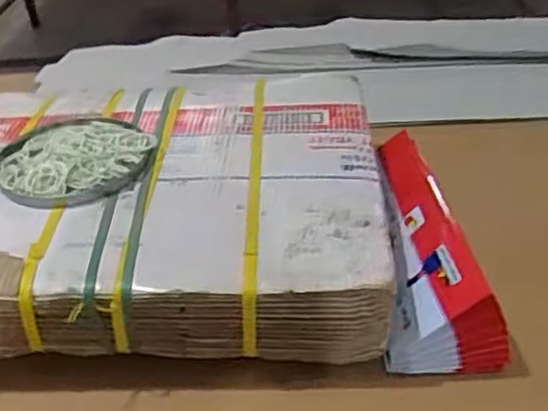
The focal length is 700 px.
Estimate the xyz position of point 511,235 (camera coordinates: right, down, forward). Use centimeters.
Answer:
(34.8, 4.4, 104.3)

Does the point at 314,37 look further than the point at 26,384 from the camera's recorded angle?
Yes

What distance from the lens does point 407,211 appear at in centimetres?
75.3

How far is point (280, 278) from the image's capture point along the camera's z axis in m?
0.608

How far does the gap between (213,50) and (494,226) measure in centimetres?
60.3

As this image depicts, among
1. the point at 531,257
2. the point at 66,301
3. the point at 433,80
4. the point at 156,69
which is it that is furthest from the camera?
the point at 156,69

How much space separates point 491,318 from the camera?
2.005 feet

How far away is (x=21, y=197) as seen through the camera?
71.2 cm

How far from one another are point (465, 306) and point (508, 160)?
469mm

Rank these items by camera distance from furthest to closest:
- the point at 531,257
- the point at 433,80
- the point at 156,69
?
the point at 156,69 → the point at 433,80 → the point at 531,257

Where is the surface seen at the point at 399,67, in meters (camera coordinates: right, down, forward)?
(0.208, -0.229, 1.169)

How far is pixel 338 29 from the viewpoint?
1268 mm

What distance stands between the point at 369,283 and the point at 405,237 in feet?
0.468

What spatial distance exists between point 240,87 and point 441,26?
14.64 inches

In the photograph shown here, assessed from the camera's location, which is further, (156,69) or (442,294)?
(156,69)

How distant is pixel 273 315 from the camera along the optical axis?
61.1cm

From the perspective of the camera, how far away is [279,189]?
70.5cm

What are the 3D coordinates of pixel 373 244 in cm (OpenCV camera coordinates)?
(8.9, 3.5, 63.6)

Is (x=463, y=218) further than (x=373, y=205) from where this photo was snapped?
Yes

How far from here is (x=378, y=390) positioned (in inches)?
25.63

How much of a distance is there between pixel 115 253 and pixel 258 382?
180 millimetres

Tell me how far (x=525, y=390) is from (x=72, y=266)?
42.9 centimetres

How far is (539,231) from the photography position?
1027 mm
